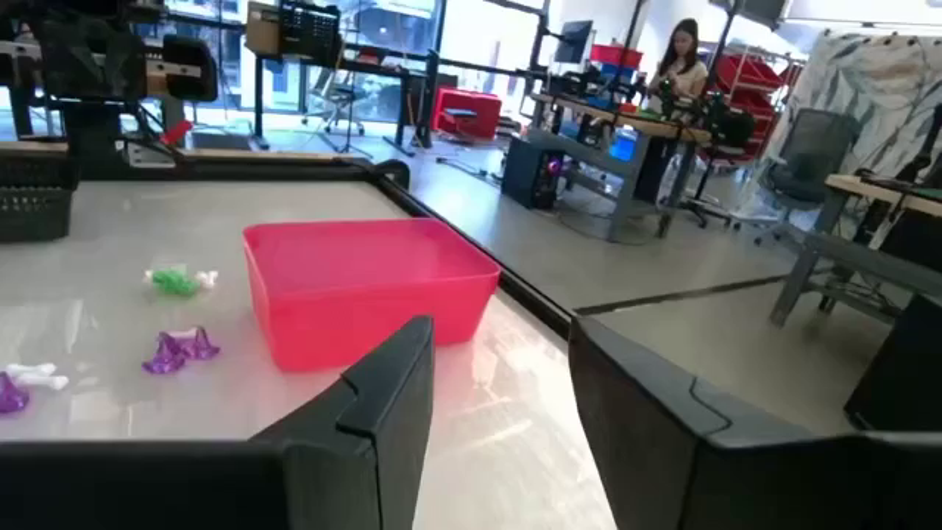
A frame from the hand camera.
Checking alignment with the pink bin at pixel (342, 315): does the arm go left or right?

Left.

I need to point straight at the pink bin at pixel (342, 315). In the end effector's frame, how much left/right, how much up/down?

Left by 3.8 in, down by 3.6 in.

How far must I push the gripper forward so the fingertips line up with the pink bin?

7.6 in.

